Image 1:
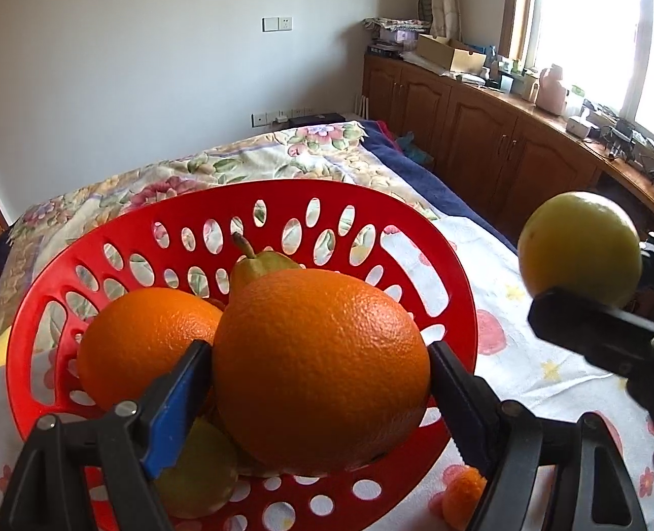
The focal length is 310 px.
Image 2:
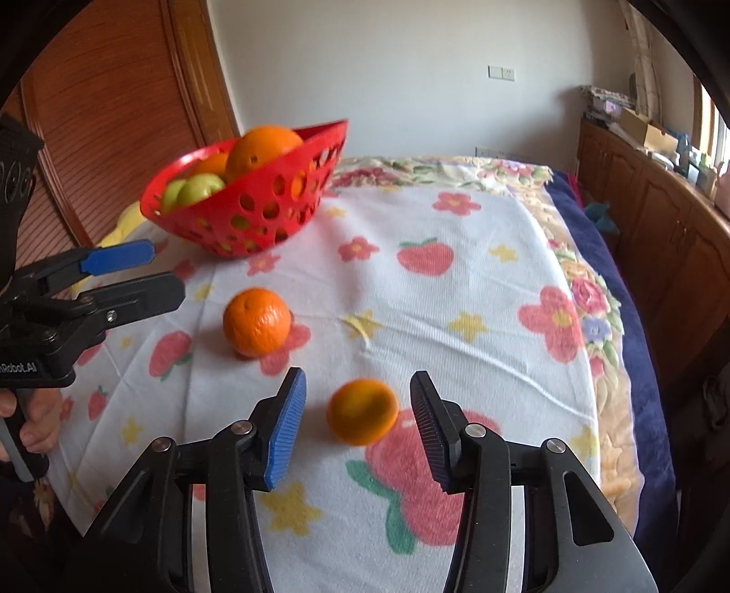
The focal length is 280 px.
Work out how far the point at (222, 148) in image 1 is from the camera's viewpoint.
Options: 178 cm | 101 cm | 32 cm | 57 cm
101 cm
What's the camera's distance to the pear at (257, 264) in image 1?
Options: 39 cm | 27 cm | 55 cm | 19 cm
19 cm
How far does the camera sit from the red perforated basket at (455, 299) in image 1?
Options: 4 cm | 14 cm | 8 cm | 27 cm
14 cm
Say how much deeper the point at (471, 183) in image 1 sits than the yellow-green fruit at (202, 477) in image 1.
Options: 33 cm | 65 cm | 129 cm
129 cm
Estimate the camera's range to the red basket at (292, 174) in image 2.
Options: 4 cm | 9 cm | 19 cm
19 cm
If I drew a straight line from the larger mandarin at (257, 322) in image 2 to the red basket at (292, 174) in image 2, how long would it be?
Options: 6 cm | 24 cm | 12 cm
12 cm
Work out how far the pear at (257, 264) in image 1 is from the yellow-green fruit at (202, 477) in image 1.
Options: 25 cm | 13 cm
13 cm
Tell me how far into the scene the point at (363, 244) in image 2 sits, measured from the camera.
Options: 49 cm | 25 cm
25 cm
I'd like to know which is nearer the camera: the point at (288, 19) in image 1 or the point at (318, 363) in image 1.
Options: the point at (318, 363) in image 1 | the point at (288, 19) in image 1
the point at (318, 363) in image 1
